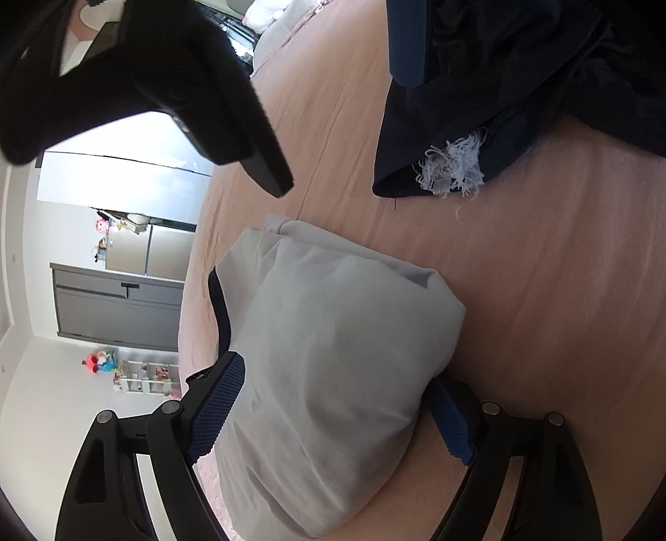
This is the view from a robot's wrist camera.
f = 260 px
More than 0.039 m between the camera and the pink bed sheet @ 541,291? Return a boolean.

true

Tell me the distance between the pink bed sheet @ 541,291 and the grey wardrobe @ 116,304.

3.06 m

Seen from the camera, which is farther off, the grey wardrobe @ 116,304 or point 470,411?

the grey wardrobe @ 116,304

